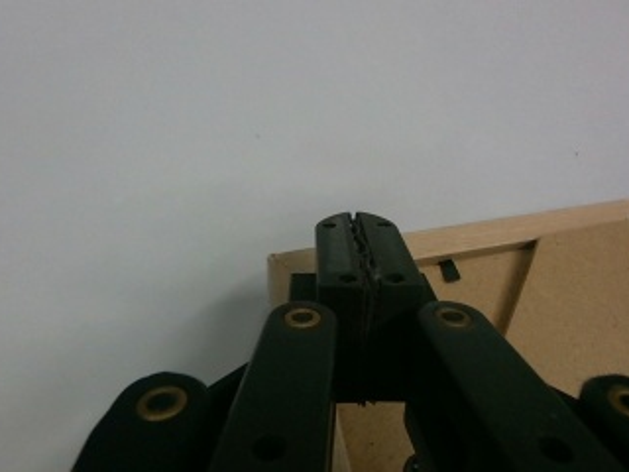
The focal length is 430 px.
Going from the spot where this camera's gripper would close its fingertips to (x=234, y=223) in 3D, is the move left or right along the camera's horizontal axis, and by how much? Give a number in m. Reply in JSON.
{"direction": "left", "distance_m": 0.039}

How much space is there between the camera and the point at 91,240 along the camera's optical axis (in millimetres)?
149

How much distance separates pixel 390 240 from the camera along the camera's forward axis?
9.5 centimetres

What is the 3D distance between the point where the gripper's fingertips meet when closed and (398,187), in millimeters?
68

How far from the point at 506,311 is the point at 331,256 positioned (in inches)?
3.43

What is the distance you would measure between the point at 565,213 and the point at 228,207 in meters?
0.134

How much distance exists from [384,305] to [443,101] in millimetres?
149

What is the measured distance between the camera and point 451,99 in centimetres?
19.9

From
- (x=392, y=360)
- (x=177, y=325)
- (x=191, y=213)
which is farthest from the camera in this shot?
(x=191, y=213)

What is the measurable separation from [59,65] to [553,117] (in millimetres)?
226

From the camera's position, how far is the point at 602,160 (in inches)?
7.46

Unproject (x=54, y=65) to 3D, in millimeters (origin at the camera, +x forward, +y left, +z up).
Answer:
(187, 115, 75)

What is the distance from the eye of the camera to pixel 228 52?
0.659ft

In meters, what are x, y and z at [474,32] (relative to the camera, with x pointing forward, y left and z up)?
(0.226, -0.085, 0.108)

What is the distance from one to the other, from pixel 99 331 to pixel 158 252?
3.2 centimetres

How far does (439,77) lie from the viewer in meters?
0.206

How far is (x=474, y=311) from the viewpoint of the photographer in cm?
7.5

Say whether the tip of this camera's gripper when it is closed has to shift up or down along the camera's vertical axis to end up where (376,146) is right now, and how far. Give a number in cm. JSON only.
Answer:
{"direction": "up", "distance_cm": 4.0}

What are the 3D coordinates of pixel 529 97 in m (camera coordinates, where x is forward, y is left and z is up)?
(0.205, -0.104, 0.067)

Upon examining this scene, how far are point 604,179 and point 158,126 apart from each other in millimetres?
192

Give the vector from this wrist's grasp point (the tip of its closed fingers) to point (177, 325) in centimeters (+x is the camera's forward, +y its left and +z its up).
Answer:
(2.6, 5.3, -2.7)

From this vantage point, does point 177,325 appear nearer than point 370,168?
Yes

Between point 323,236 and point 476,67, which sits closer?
point 323,236

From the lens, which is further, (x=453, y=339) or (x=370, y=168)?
(x=370, y=168)

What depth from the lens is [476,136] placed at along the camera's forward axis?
0.620 feet

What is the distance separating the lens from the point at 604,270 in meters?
0.158

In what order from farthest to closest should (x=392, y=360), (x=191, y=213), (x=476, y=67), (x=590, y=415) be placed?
(x=476, y=67) > (x=191, y=213) > (x=392, y=360) > (x=590, y=415)
